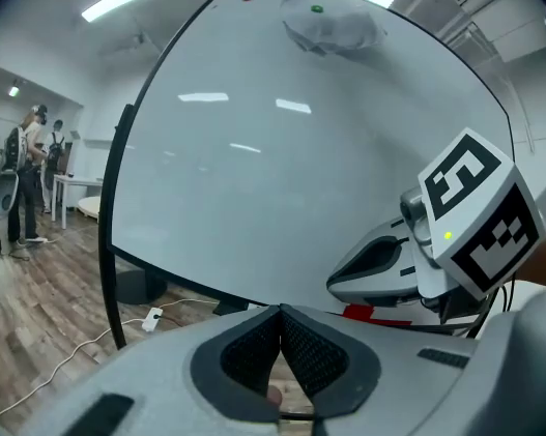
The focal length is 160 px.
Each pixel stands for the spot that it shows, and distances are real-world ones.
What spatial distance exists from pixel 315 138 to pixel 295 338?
241 millimetres

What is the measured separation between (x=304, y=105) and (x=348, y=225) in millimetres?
199

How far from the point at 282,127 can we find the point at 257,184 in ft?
0.312

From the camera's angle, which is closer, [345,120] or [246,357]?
[246,357]

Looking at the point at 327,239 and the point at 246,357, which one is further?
the point at 327,239

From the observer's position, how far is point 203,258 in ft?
0.784

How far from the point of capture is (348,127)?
0.211 m

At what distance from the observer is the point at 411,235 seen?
11.3 centimetres

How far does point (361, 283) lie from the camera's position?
4.94 inches

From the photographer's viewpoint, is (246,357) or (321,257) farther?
(321,257)

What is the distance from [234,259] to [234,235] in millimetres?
39

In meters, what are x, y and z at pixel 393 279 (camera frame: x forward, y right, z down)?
(0.101, 0.096, 0.048)

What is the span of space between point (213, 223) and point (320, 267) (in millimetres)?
180

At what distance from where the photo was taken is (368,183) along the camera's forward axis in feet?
0.706

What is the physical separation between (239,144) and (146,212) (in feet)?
0.684

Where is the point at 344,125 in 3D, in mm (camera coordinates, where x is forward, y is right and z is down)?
(211, 110, -144)

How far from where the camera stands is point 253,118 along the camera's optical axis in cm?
21.8

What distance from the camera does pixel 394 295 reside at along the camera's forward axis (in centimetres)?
9.4

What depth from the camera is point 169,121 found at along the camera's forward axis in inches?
8.85

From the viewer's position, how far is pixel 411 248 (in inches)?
4.12

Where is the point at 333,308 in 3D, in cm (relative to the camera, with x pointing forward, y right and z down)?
(23.0, 10.2, 15.2)
